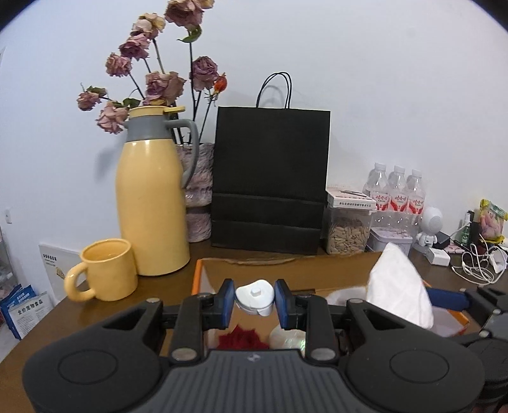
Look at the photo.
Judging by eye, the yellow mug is 309 millimeters from the camera.
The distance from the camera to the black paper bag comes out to 504 millimeters.
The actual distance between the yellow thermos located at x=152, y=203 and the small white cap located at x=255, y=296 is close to 309 millimeters.
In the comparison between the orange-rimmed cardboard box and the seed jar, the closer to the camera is the orange-rimmed cardboard box.
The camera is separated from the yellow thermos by 376 millimeters.
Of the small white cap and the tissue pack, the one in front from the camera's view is the small white cap.
